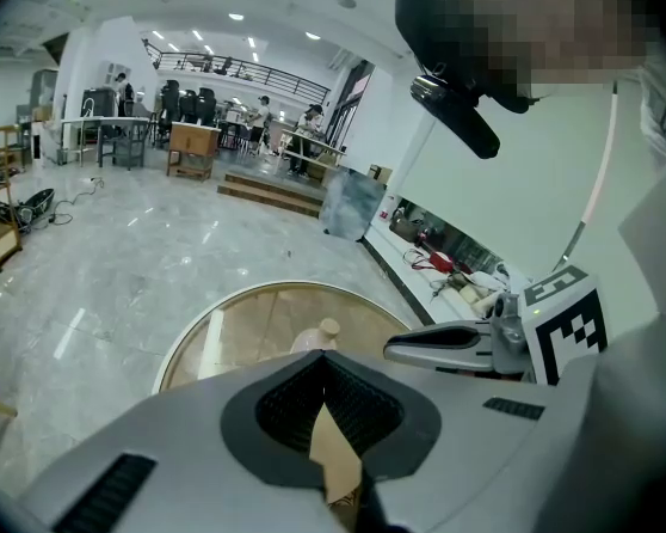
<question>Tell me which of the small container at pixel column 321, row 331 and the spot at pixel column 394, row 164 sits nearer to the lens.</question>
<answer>small container at pixel column 321, row 331</answer>
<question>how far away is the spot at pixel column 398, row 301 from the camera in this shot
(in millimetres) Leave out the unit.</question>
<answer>1488</answer>
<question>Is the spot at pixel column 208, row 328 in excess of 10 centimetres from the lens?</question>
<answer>yes</answer>
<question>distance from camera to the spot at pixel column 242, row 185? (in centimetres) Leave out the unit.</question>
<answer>210.8</answer>
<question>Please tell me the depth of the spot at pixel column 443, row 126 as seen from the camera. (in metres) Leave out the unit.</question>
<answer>1.482</answer>
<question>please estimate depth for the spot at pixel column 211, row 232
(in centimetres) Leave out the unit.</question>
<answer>120.2</answer>
